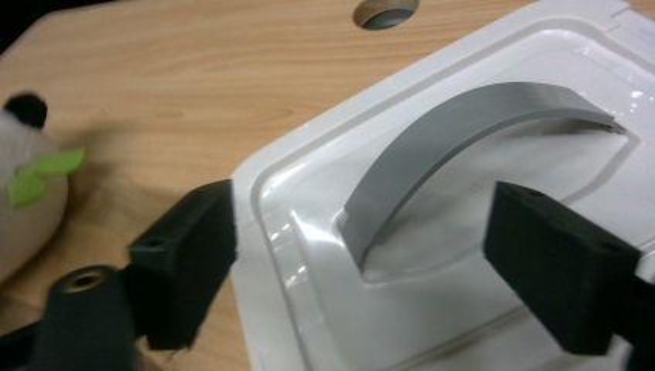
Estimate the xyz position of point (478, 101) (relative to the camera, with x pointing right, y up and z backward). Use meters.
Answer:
(0.056, 0.031, -0.124)

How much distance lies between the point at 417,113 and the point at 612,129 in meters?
0.088

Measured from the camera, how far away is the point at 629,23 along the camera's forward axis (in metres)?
0.175

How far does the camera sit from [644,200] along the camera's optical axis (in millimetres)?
132

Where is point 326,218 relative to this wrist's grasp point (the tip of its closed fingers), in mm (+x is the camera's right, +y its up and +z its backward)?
(-9, -11, -60)

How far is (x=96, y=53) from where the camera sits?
14.88 inches

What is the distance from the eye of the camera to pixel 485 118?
11.7 centimetres

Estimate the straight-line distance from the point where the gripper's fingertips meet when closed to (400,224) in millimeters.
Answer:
55

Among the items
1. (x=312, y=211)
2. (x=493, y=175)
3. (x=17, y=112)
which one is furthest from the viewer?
(x=17, y=112)

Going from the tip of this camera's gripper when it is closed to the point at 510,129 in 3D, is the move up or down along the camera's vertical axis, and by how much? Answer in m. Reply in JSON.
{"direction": "up", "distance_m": 0.034}

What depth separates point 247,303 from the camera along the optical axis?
15.3 cm

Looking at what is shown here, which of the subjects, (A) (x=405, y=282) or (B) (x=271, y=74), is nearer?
(A) (x=405, y=282)

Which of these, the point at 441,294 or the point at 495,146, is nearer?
the point at 441,294

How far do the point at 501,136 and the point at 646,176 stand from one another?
5.7 cm

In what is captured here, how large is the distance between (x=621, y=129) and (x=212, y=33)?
31.4cm

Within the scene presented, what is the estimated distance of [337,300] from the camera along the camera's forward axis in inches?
5.89

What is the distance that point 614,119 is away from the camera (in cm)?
14.3

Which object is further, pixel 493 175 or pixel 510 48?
pixel 510 48

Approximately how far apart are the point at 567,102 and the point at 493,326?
0.305 feet

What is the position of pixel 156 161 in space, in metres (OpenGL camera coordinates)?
(-0.123, 0.017, -0.242)

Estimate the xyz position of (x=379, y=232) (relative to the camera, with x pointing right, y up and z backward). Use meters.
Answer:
(0.021, -0.019, -0.133)

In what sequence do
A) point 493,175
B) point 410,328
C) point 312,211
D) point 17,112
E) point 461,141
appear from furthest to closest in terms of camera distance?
point 17,112, point 312,211, point 493,175, point 410,328, point 461,141

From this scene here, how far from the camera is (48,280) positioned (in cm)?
21.3

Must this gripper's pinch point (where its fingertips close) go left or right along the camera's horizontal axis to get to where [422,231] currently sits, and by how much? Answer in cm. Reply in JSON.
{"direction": "right", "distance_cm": 3.5}

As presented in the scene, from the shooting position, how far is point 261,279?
0.158 metres

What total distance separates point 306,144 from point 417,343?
11.4 cm

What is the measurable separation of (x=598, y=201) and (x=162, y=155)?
255mm
